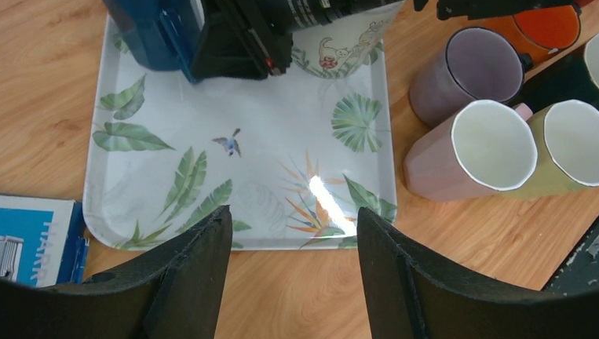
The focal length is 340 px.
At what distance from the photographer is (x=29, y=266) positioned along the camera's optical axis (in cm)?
27.4

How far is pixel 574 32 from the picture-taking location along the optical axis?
38.4 cm

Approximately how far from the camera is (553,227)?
1.346 ft

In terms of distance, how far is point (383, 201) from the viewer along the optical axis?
0.371 metres

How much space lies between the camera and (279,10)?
235mm

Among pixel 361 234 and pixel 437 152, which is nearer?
pixel 361 234

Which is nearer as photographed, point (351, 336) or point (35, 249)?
point (35, 249)

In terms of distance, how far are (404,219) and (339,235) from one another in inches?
3.14

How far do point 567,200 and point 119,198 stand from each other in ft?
1.711

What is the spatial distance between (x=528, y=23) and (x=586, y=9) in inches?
8.63

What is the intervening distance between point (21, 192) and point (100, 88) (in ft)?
0.402

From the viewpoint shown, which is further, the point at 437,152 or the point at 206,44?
the point at 437,152

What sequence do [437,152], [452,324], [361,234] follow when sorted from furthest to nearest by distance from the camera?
[437,152] > [361,234] > [452,324]

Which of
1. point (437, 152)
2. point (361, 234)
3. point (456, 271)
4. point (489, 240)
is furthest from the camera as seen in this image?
point (489, 240)

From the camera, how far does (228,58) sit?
0.288 metres

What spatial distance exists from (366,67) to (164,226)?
290 millimetres

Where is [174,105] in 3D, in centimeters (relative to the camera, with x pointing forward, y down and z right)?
(35.6, -6.7, -13.1)

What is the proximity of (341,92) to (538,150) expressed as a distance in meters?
0.203

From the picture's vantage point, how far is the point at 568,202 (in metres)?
0.424

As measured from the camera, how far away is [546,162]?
301 mm

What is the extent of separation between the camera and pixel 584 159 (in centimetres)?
32.1

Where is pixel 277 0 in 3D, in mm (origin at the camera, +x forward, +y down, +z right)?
(231, -115, -15)

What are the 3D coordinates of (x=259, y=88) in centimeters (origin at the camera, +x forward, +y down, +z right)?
(37.8, -9.0, -4.5)
